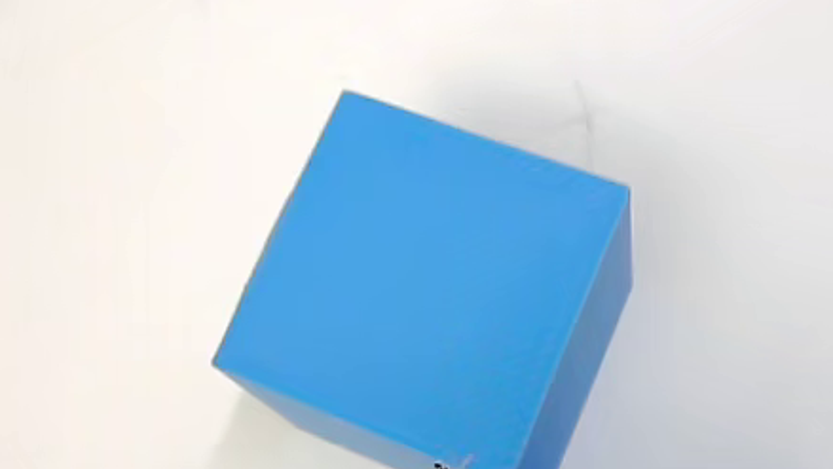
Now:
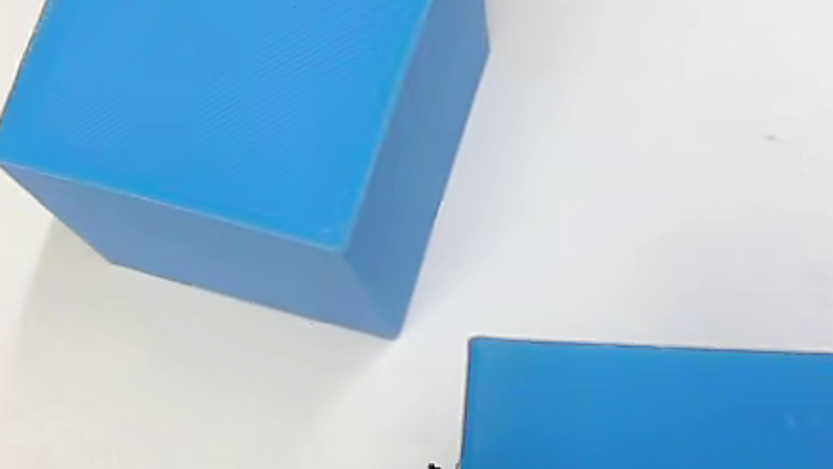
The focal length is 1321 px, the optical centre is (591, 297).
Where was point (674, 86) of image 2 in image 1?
[793, 366]
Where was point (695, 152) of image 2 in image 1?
[803, 422]
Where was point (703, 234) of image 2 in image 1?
out of view
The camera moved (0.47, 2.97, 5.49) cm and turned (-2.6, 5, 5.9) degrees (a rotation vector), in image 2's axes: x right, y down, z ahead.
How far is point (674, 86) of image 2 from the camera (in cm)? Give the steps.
Same point in image 1: (793, 366)
Lens distortion: small
With the camera's turn undone = (793, 366) rotated by (2.6, -5, -5.9) degrees = (679, 291)
Shift in y = 291 - 86 = 205 px
Pixels from centre = 291 - 297 = -6 px
Depth = (focal length * move down - pixels from centre * move ahead) / shift = (1321 * 2.97 - (-6) * 5.49) / 205 = (3923.37 - (-32.94)) / 205 = 3956.31 / 205 = 19.3 cm
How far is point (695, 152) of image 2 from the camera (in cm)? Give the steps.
Same point in image 1: (803, 422)
Lens distortion: small
With the camera's turn undone = (803, 422) rotated by (2.6, -5, -5.9) degrees = (694, 345)
Shift in y = 345 - 152 = 193 px
Pixels from centre = 345 - 297 = 48 px
Depth = (focal length * move down - pixels from centre * move ahead) / shift = (1321 * 2.97 - 48 * 5.49) / 193 = (3923.37 - 263.52) / 193 = 3659.85 / 193 = 19.0 cm
